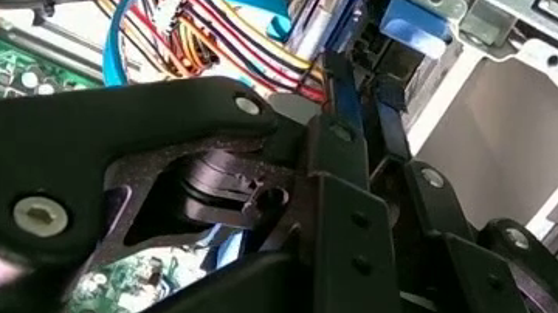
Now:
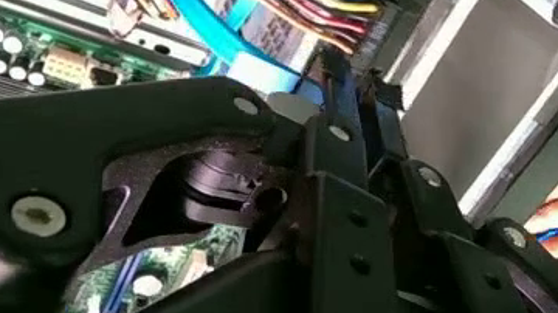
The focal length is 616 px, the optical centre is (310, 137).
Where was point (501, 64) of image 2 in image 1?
[536, 152]
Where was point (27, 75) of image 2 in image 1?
hidden
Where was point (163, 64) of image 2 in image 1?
hidden
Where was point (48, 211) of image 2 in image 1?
on the gripper
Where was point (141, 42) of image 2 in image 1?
hidden
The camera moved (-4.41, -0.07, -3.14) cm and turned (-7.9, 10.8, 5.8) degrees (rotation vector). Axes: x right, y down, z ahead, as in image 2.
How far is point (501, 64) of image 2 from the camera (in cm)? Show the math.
In image 1: (536, 152)
Lens distortion: small
Without the rotation = (536, 152) rotated by (7.9, -10.8, -5.8) degrees = (409, 52)
Disparity in x = 409 − 501 = -92 px
Pixels from centre = 409 − 310 = 99 px
Depth = (focal length × move right − pixels from centre × move ahead) ÷ disparity = (616 × (-4.41) − 99 × (-3.14)) ÷ (-92) = (-2716.56 − (-310.86)) ÷ (-92) = -2405.7 ÷ (-92) = 26.1 cm
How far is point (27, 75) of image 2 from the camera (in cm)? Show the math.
In image 1: hidden, so can't triangulate
Estimated depth ≈ 32.1 cm
